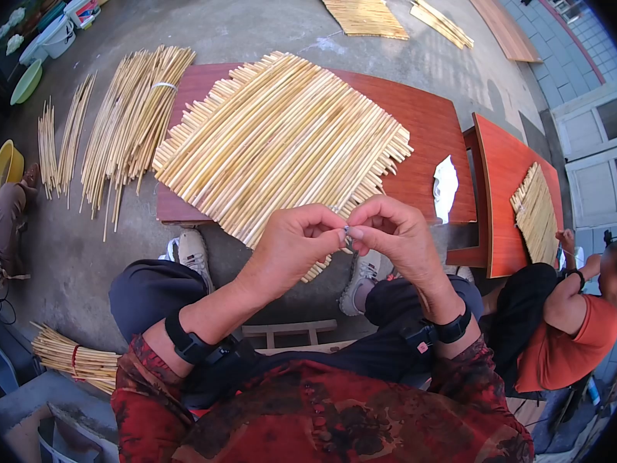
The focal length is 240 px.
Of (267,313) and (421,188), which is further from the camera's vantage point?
(267,313)

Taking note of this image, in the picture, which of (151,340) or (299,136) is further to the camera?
(299,136)

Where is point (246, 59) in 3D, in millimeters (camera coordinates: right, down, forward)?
(-234, -669, 722)

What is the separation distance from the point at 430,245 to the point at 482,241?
60.0 centimetres

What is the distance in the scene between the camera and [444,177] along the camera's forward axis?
58.0cm

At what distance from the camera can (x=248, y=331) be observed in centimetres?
64.3

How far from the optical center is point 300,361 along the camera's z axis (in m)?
0.334

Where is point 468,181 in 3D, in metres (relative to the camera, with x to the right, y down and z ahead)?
(0.520, -0.158, 0.629)

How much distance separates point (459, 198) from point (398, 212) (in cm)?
55.2

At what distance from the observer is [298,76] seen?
0.525 m

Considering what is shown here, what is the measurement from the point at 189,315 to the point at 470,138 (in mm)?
928

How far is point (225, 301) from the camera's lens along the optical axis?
20.3 centimetres

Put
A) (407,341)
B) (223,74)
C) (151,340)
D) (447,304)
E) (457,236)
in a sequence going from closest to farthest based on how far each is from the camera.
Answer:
(151,340) < (447,304) < (407,341) < (223,74) < (457,236)

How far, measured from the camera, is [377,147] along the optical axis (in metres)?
0.547

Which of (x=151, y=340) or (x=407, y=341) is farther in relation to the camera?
(x=407, y=341)

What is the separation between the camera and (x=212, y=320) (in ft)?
0.660

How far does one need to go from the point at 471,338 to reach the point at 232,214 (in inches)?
19.09

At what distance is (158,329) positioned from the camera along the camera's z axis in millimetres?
198

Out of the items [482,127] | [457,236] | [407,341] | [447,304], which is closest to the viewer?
[447,304]

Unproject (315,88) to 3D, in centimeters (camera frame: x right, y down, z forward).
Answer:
(2.1, -36.6, 52.8)

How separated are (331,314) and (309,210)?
1.840 ft

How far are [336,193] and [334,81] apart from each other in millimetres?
314

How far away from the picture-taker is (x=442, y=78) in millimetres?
890
